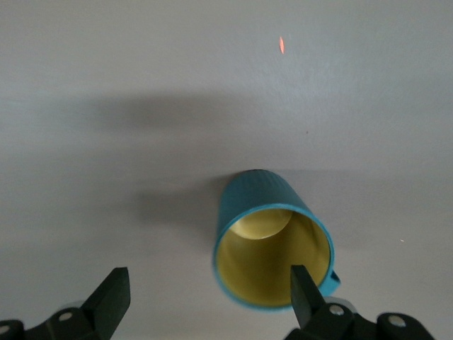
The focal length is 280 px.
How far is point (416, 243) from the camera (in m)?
0.294
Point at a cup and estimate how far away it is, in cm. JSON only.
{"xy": [270, 233], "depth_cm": 28.7}
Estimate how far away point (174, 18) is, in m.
0.237
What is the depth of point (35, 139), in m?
0.263
